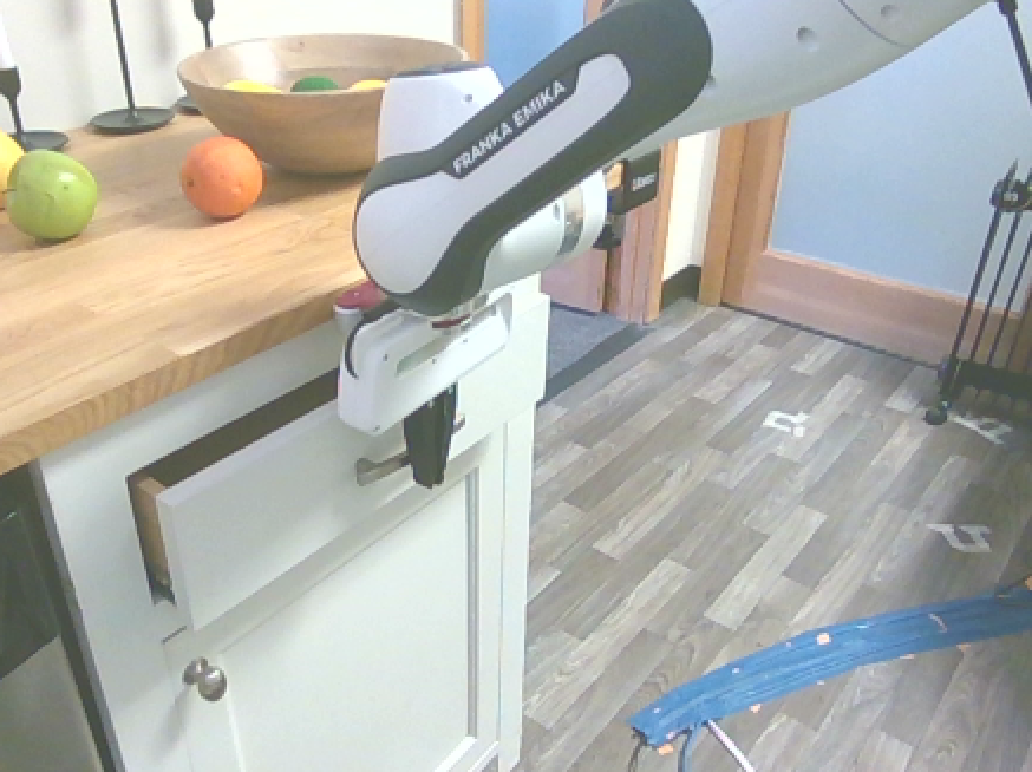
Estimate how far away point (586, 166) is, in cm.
46.4
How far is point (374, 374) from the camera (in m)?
0.663
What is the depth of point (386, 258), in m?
0.547
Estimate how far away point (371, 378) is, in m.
0.663
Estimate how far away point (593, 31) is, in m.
0.443
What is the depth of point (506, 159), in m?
0.487
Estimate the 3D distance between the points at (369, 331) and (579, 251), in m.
0.160
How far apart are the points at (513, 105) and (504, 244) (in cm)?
8.3
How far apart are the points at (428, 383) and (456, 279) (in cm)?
20.2
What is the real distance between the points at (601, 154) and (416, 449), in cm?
37.8
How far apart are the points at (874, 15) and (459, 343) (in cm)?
40.6
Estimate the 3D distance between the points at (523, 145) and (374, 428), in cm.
27.5
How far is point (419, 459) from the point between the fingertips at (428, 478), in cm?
2.9
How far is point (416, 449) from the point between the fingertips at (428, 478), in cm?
3.9
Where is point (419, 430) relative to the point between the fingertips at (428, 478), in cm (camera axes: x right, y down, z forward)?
-0.8, -4.4, -4.3
